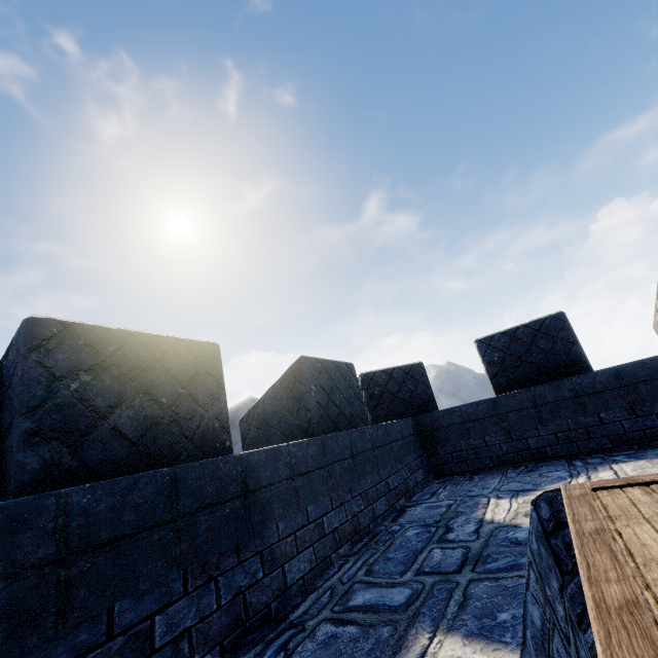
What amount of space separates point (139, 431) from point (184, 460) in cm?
38

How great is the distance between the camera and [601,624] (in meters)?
1.31

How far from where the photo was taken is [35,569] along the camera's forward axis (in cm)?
132

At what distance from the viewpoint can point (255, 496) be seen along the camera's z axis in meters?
2.33

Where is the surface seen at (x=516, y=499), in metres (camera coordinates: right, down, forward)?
(1.88, 1.70, 3.29)

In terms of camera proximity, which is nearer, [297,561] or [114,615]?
[114,615]

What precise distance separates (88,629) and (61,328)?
59.3 inches

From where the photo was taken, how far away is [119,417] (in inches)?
80.4

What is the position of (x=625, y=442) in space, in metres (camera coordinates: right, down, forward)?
(3.82, 1.46, 4.23)

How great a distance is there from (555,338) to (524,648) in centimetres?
465

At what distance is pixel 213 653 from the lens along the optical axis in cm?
175

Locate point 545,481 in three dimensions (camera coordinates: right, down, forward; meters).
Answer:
(2.41, 1.70, 3.66)

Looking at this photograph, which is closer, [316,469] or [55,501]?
[55,501]

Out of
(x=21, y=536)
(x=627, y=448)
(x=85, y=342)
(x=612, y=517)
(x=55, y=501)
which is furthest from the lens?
(x=627, y=448)

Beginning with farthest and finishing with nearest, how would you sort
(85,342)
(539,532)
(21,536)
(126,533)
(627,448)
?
(627,448) → (539,532) → (85,342) → (126,533) → (21,536)

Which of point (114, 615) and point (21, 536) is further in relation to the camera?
point (114, 615)

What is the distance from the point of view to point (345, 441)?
357 cm

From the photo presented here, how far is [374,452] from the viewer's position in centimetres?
402

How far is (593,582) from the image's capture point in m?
1.59

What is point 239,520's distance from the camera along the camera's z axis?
84.7 inches

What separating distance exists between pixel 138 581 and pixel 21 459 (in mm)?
831

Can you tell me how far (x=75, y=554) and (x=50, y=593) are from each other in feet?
0.45

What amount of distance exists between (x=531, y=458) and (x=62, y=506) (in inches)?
211
